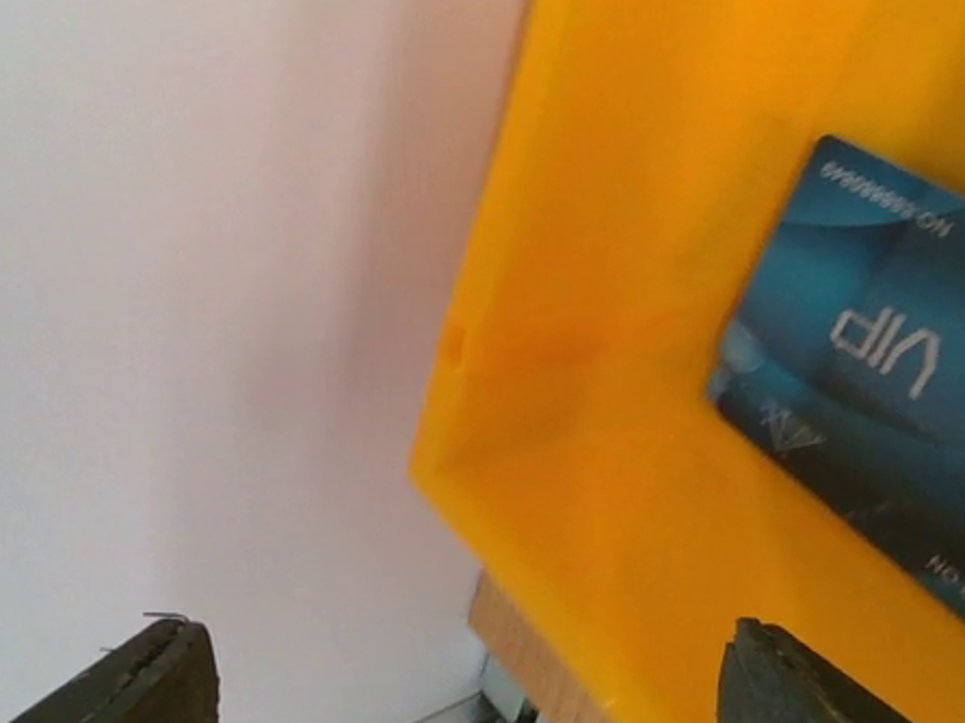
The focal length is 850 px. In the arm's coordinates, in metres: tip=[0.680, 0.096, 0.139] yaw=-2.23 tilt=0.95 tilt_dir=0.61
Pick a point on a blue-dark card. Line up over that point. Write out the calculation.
Blue-dark card: pixel (931, 362)
Spot straight below the gripper: (932, 479)
Gap right in the image: about -0.004 m
Gap up in the image: about 0.023 m
Image right, in the arm's axes = (cos(yaw), sin(yaw)) = (cos(-2.23), sin(-2.23)) = (-0.612, -0.790)
Image up, in the arm's axes = (-sin(yaw), cos(yaw)) = (0.790, -0.612)
Move = gap right * image right + gap up * image up = -0.004 * (-0.612, -0.790) + 0.023 * (0.790, -0.612) = (0.021, -0.011) m
Target = tip + move = (0.680, 0.096) + (0.021, -0.011) = (0.701, 0.085) m
Distance to move = sqrt(0.021^2 + (-0.011)^2) = 0.024 m
Lined up to begin with (within 0.02 m)? 0.024 >= 0.02, so no
